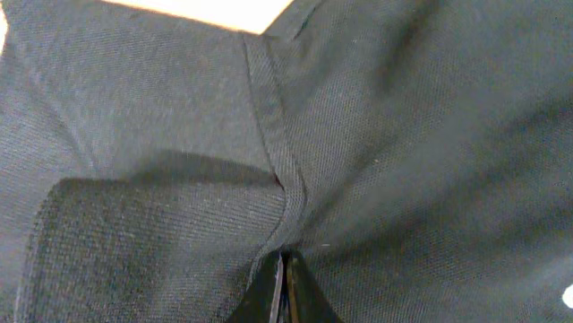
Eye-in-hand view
1. Give the depth of the surface at column 62, row 198 relative to the camera.
Looks like 97 mm.
2. What's the camera depth reading for the surface at column 238, row 45?
Somewhere near 117 mm.
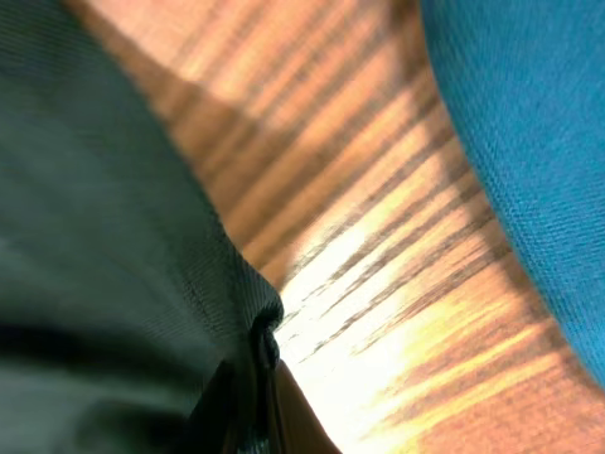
3. Give the depth of the surface at column 106, row 250 relative to the camera.
Looks like 91 mm.
4. What's the camera depth reading for the surface at column 450, row 28?
Somewhere near 67 mm.
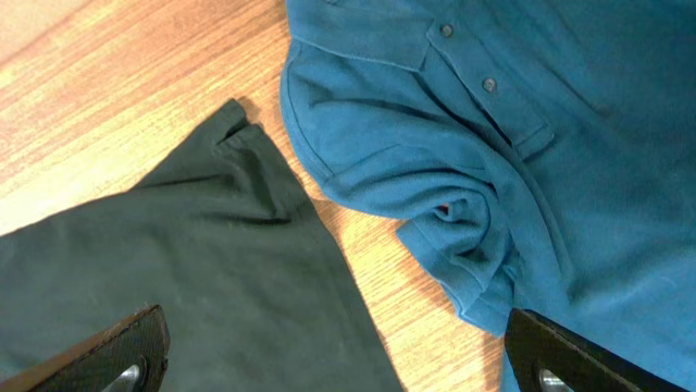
5. Give the depth of the surface at column 313, row 306 relative to the camera.
Looks like 296 mm.
6. What's the camera depth reading for the surface at column 79, row 240?
Somewhere near 316 mm.
